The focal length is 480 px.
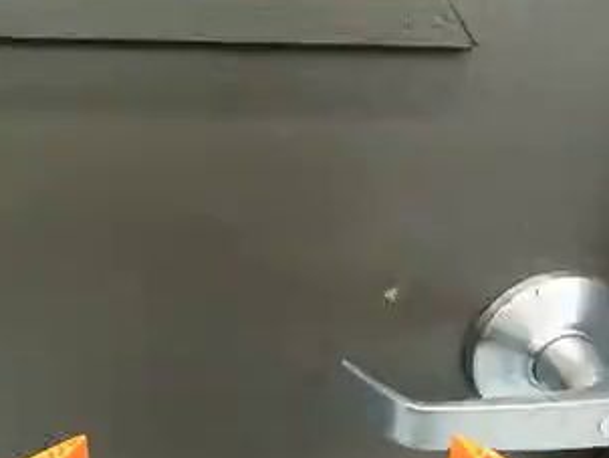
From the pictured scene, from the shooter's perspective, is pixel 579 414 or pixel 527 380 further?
pixel 527 380

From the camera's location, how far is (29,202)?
8.62 inches

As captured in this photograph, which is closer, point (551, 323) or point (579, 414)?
point (579, 414)

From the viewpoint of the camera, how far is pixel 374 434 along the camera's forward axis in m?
0.280

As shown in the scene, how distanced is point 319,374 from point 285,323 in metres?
0.038

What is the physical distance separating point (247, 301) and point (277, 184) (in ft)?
0.198

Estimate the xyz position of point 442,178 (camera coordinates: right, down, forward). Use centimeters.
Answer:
(6.5, -2.2, 24.9)

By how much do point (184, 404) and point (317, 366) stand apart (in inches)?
3.11

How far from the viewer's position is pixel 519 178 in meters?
0.255

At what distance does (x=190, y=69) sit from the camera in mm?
219

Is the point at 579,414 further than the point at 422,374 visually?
No

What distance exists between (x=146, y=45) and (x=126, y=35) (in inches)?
0.44

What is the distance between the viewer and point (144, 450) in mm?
257

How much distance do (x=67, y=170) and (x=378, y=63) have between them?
14.4 cm

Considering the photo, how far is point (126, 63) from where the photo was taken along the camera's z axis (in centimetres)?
21.4

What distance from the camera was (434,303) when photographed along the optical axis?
26.5cm

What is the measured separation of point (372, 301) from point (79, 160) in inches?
6.24

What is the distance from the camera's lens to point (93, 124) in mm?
217

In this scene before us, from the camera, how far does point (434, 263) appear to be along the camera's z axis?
25.9cm

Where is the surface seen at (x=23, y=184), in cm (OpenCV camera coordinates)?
(-12.8, -2.0, 21.7)

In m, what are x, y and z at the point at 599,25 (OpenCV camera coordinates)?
(0.126, -0.084, 0.244)
